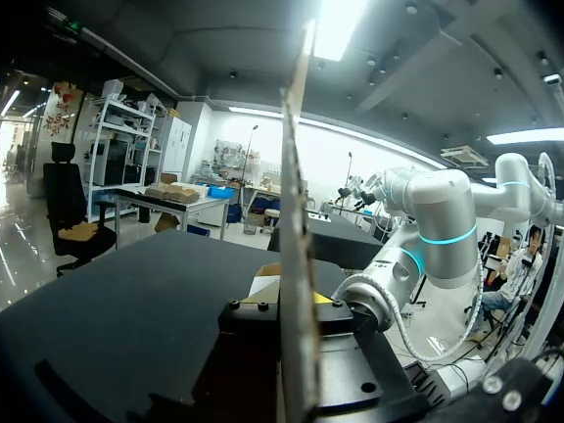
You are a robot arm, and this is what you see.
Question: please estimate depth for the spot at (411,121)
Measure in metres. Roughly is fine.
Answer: 4.2 m

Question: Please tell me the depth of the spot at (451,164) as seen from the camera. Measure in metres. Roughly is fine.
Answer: 4.1 m

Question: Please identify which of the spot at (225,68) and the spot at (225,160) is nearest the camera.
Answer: The spot at (225,68)

